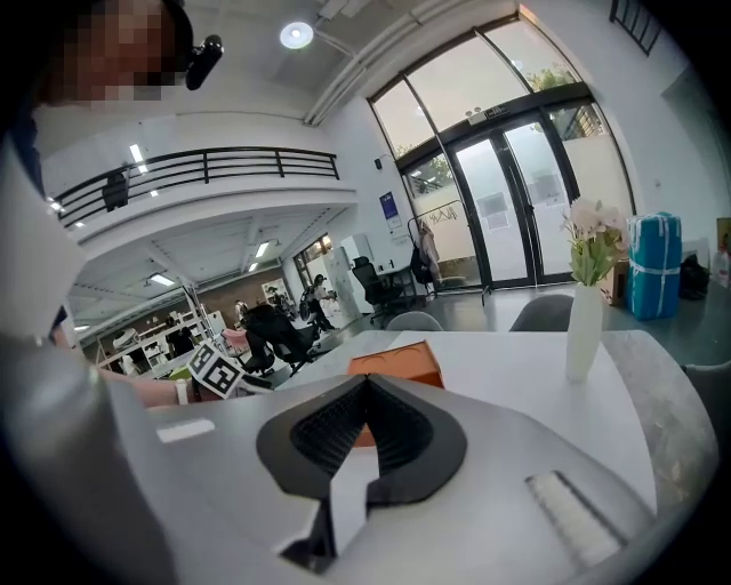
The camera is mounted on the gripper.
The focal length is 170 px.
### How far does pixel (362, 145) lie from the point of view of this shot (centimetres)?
About 272.0 cm.

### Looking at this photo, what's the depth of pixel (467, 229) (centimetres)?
236.5 cm from the camera.

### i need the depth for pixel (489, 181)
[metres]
That's 1.914 m.

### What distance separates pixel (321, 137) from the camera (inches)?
About 120.2 in from the camera.

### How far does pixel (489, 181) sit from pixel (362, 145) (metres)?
About 2.335 m apart.

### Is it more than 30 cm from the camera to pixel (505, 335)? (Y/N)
Y

